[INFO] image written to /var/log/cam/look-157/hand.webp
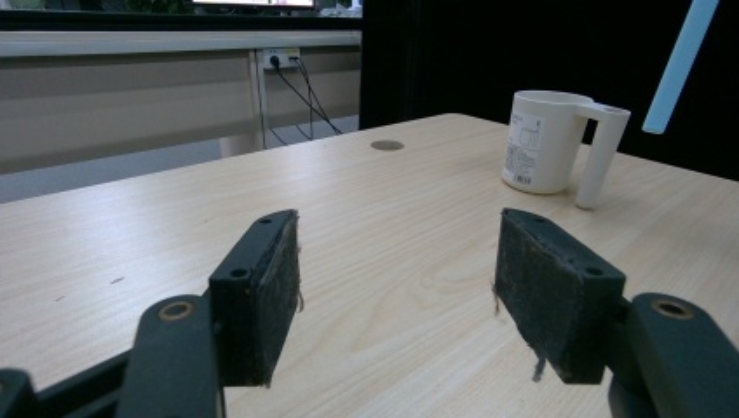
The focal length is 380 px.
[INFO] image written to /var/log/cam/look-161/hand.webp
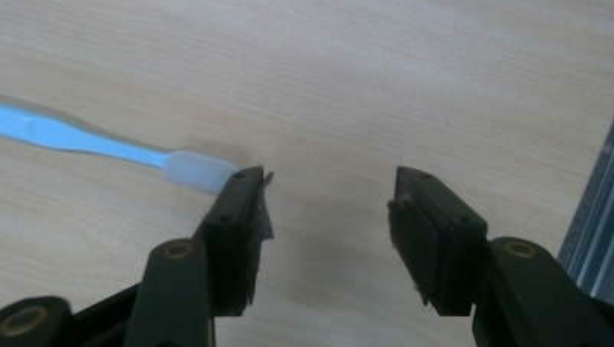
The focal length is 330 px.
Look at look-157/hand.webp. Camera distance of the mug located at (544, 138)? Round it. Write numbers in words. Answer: Thirty-seven centimetres.
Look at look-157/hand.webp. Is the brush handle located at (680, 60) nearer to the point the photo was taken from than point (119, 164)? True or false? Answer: True.
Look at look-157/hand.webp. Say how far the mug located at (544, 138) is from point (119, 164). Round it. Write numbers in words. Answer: One hundred fifty-one centimetres.
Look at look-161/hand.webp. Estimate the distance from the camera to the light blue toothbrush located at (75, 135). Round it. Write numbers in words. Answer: Fourteen centimetres.
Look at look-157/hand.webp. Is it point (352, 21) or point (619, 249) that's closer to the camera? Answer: Point (619, 249).
